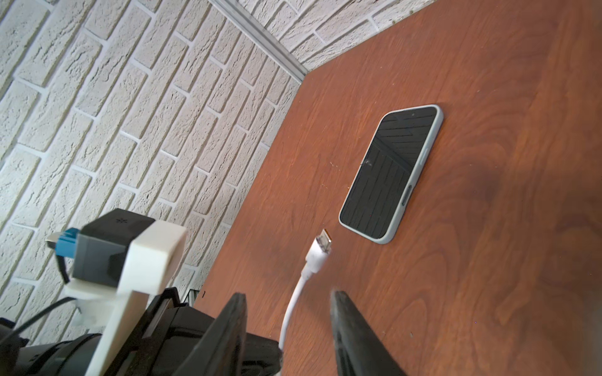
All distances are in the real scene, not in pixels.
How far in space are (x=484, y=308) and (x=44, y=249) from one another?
0.777 meters

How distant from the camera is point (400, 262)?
195 mm

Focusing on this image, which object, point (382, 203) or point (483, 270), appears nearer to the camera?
point (483, 270)

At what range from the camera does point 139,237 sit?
0.118 meters

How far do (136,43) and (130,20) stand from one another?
4.6 cm

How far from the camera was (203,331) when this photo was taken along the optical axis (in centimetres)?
14.8

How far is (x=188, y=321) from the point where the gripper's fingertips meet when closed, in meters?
0.103

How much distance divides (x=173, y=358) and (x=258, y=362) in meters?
0.060

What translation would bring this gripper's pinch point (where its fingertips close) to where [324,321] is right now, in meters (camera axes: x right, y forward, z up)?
(0.035, 0.138, -0.091)

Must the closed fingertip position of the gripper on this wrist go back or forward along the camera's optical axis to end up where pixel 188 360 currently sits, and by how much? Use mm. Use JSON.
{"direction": "back", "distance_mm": 34}

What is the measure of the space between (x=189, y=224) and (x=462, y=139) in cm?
63.9

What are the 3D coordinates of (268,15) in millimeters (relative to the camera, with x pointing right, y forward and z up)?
(-60, 547, 410)

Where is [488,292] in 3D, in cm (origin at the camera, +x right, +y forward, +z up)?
(13.3, 14.1, -6.8)

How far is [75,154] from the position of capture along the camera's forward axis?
478 millimetres

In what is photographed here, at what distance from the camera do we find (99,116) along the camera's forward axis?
0.487m

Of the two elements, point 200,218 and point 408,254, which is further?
point 200,218

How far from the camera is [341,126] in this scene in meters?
0.379

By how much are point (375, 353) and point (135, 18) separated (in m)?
0.709

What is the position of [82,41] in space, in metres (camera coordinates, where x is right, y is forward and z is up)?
(-0.453, 0.456, 0.290)

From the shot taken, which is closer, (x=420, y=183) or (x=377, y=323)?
(x=377, y=323)

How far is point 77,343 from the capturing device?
14.0cm

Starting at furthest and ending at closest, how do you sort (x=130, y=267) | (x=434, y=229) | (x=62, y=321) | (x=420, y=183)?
(x=62, y=321) → (x=420, y=183) → (x=434, y=229) → (x=130, y=267)

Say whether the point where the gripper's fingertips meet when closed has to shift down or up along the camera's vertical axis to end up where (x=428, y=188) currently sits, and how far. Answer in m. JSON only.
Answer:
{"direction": "up", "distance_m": 0.048}

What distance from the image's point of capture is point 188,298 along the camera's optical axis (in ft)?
2.082

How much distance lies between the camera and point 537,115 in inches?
6.30

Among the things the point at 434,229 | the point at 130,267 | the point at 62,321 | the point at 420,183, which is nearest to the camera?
the point at 130,267

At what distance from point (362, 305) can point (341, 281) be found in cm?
3.5
